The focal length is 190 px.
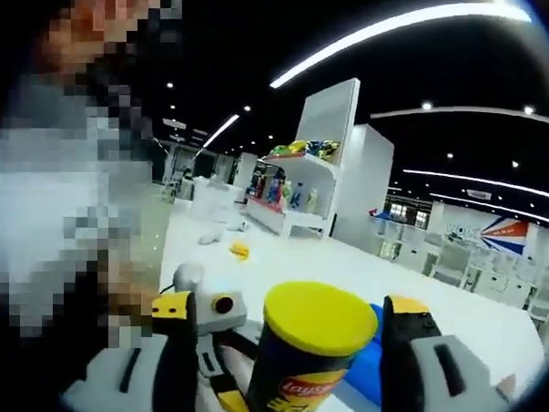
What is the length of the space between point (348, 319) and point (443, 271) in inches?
96.97

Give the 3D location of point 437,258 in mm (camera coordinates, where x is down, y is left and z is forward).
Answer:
(637, -1912, 1601)

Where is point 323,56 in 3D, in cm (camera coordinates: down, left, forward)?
(-160.8, -49.2, 154.5)

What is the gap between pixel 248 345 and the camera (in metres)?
0.187

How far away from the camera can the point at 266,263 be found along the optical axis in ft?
2.246

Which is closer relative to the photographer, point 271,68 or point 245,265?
point 245,265

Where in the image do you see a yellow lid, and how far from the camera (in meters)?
(320, 317), 0.088 meters

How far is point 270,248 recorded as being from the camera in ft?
2.937

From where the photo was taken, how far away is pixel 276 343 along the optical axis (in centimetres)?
7.9

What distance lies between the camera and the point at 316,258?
0.872 meters

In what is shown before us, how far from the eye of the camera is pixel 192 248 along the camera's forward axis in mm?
643

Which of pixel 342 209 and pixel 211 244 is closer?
pixel 211 244

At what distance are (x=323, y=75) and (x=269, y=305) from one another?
3.167 m

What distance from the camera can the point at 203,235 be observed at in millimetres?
784

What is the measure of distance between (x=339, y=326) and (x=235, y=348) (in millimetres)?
183

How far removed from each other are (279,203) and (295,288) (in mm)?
1144

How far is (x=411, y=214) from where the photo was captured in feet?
18.059

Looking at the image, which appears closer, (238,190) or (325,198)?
(238,190)
